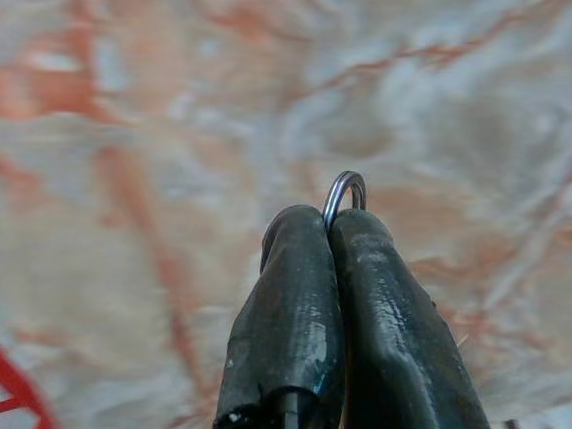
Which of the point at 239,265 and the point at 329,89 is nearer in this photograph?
the point at 329,89

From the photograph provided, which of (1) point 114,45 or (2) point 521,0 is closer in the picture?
(1) point 114,45

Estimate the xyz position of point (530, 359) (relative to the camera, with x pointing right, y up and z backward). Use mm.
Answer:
(351, -208, -570)

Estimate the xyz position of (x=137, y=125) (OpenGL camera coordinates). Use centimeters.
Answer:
(-10.5, 6.3, -28.6)

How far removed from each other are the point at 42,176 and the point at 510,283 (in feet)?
1.595

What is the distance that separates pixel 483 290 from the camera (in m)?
0.464

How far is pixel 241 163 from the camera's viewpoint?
1.039 feet

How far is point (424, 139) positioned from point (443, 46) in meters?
0.074

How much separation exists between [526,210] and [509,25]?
19.5cm

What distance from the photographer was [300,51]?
282 mm

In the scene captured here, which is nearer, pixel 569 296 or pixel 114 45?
pixel 114 45

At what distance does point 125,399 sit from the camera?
0.425 m

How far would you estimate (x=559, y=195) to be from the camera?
415mm

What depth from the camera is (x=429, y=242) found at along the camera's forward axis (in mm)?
404

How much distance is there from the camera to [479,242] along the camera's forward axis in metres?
0.422

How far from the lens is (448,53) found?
307 millimetres

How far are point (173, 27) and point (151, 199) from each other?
0.415 feet

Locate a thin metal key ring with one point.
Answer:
(346, 191)
